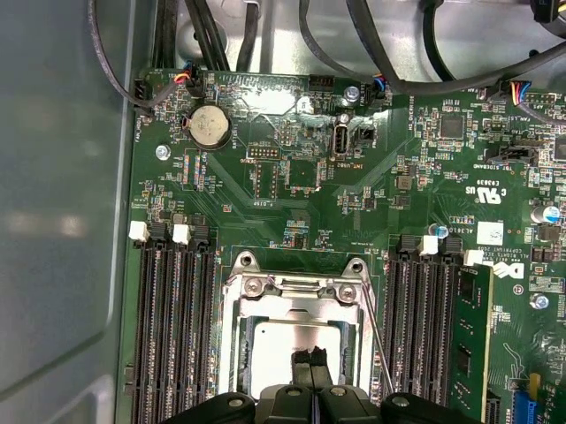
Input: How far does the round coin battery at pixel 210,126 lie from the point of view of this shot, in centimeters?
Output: 17.3
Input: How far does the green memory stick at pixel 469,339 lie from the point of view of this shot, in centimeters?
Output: 15.6
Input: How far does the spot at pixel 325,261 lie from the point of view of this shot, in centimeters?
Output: 17.8
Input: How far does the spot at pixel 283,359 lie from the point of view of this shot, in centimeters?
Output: 16.8
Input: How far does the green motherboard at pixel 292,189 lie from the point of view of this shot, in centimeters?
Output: 17.8
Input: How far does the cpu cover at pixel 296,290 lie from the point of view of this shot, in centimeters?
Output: 17.2
